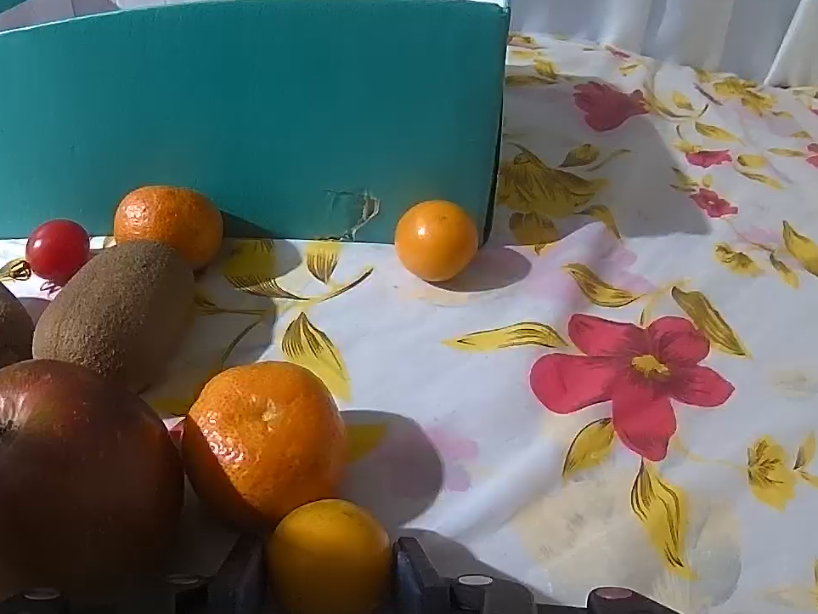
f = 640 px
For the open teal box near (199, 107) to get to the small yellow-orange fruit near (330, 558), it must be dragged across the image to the right.
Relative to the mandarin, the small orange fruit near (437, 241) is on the right in the image.
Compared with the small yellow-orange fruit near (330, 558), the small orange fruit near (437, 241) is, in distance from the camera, farther.
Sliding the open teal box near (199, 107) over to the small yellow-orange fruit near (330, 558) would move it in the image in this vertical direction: down.
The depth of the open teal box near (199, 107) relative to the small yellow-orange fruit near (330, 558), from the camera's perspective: farther.
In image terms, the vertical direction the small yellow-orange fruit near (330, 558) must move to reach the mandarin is up.
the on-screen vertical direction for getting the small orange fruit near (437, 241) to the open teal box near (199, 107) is up
